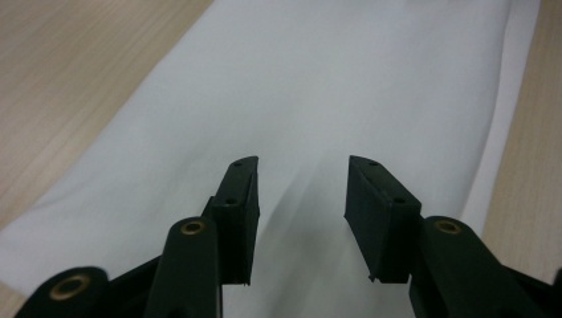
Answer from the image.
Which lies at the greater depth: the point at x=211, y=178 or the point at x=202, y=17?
the point at x=202, y=17
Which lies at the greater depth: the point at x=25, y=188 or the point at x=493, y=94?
the point at x=25, y=188
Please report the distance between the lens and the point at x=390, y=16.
179 mm
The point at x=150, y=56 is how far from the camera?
200 mm
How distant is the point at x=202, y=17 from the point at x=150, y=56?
47 mm
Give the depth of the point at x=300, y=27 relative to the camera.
187 mm
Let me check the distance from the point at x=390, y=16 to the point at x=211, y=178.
147 mm
